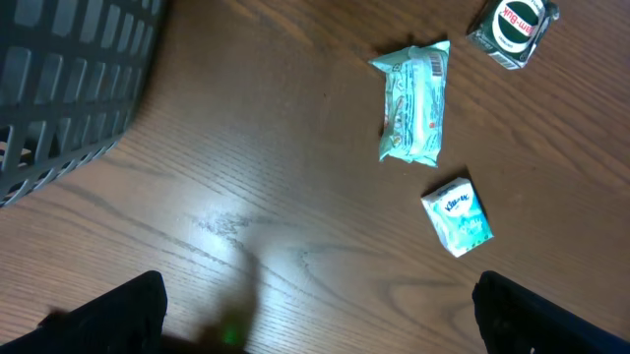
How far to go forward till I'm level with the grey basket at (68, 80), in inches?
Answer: 4.3 inches
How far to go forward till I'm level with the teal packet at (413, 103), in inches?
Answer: 9.3 inches
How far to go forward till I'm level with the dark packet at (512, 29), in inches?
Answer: 10.6 inches
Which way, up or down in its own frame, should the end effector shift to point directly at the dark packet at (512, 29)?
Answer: Up
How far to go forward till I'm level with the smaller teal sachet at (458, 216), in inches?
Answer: 8.6 inches
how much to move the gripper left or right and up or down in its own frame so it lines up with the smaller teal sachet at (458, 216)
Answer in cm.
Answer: Right: 15.0 centimetres, down: 11.5 centimetres
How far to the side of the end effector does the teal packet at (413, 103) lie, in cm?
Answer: Right: 9.3 centimetres
